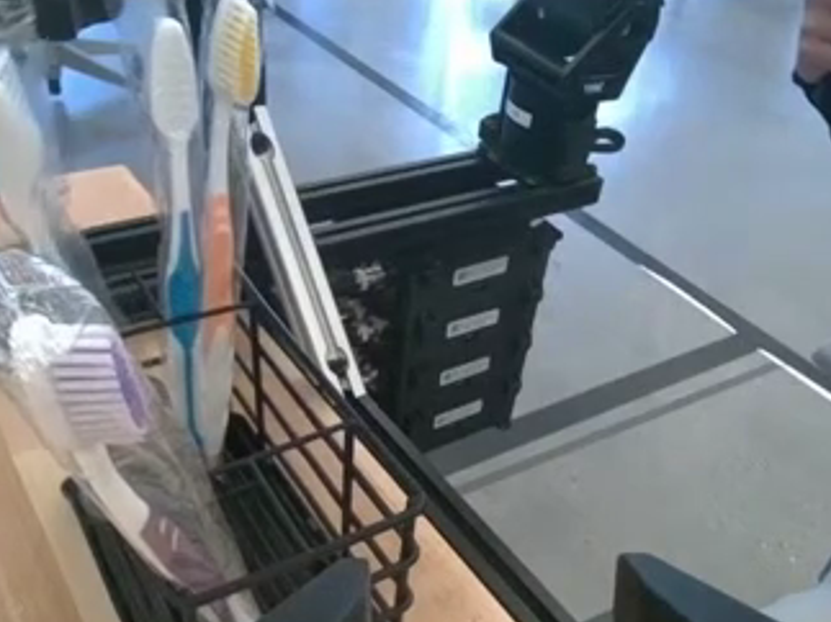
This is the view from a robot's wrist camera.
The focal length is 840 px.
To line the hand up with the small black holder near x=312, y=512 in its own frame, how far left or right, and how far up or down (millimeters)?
Left by 58 mm; down by 97 mm
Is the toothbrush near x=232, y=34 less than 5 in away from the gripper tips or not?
No
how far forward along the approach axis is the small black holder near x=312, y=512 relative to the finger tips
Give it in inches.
8.6 in
